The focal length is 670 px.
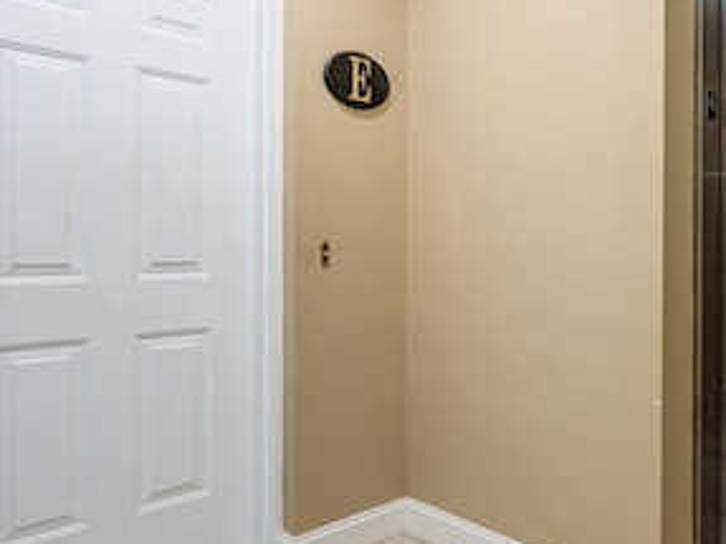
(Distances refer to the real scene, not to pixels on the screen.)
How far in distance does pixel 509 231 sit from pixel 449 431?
731 mm

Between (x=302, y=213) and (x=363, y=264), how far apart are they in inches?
11.5

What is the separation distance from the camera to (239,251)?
2213 millimetres

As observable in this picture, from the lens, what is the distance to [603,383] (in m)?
1.76

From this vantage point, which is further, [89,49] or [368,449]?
[368,449]

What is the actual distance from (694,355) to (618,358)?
0.21m

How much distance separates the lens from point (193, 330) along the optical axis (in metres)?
2.15

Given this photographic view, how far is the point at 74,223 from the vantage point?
193 centimetres

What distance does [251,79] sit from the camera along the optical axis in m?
2.21

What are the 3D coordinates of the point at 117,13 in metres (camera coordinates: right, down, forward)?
(-0.65, -0.72, 1.97)

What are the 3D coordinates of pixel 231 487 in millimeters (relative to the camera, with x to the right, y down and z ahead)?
(-381, 670, 2232)

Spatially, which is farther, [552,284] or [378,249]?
[378,249]

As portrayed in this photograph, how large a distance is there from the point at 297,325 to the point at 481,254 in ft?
2.04

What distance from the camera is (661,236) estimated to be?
159 centimetres

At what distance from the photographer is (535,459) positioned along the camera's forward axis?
197cm

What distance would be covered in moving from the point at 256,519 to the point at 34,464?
69cm

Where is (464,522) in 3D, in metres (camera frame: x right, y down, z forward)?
(0.36, 0.83, 2.21)

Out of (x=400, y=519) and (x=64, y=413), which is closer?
(x=64, y=413)

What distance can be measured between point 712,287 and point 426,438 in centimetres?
112

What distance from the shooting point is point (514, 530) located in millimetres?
2040

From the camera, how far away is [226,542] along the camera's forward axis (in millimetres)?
2227
